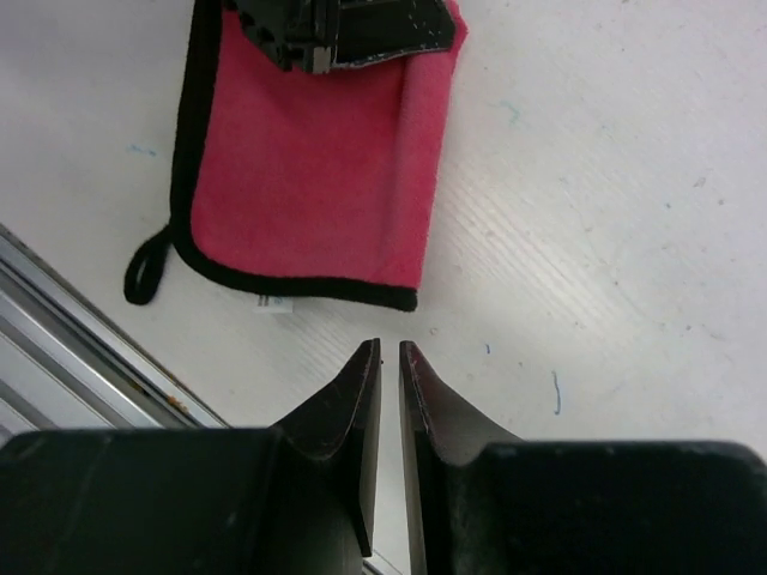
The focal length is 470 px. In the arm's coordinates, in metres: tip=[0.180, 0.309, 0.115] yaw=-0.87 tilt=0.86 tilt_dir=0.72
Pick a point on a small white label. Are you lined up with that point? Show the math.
Small white label: at (270, 304)
Spot straight below the gripper: (394, 325)
Gap right in the picture ≈ -0.068 m
Gap up in the picture ≈ 0.011 m
Picture right, in the arm's axes = (cos(yaw), sin(yaw)) = (cos(-0.87), sin(-0.87)) = (0.645, -0.764)
Picture up, in the arm's axes = (-sin(yaw), cos(yaw)) = (0.764, 0.645)
Move = gap right · picture right + gap up · picture up = -0.068 · (0.645, -0.764) + 0.011 · (0.764, 0.645) = (-0.035, 0.059) m
Target = tip + move = (0.180, 0.309) + (-0.035, 0.059) = (0.145, 0.368) m
Distance to move = √((-0.035)² + 0.059²) = 0.069 m
Lined up (within 0.02 m)? 0.069 ≥ 0.02, so no
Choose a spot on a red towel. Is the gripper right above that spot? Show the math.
Red towel: at (309, 203)
Spot straight below the gripper: (394, 325)
Gap right in the picture ≈ -0.043 m
Gap up in the picture ≈ 0.064 m
Picture right, in the arm's axes = (cos(yaw), sin(yaw)) = (cos(-0.87), sin(-0.87)) = (0.645, -0.764)
Picture up, in the arm's axes = (-sin(yaw), cos(yaw)) = (0.764, 0.645)
Move = gap right · picture right + gap up · picture up = -0.043 · (0.645, -0.764) + 0.064 · (0.764, 0.645) = (0.021, 0.074) m
Target = tip + move = (0.180, 0.309) + (0.021, 0.074) = (0.201, 0.383) m
Distance to move = √(0.021² + 0.074²) = 0.077 m
Lined up (within 0.02 m)? 0.077 ≥ 0.02, so no
